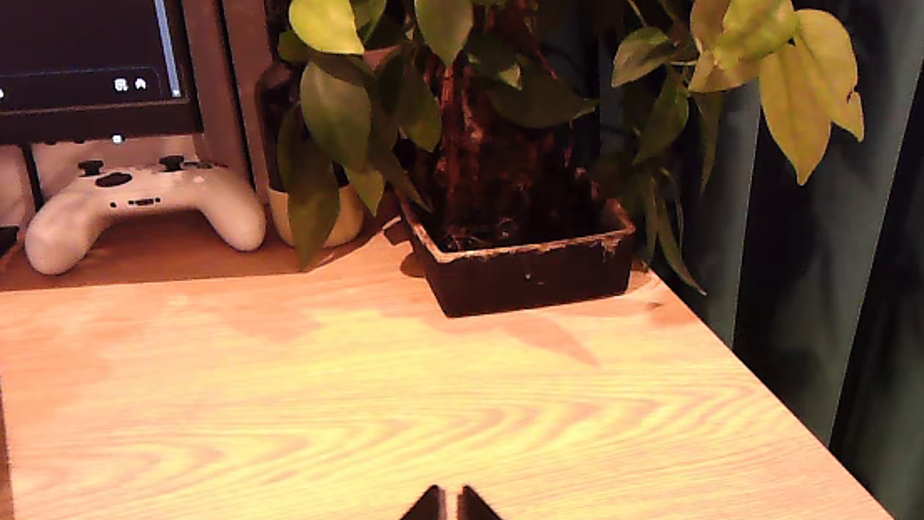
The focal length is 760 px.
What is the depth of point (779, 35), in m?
0.361
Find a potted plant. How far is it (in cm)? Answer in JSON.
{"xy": [433, 94], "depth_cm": 43.8}
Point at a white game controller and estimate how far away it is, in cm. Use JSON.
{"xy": [102, 198], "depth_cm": 53.7}
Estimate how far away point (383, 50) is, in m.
0.409
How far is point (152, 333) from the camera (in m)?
0.454
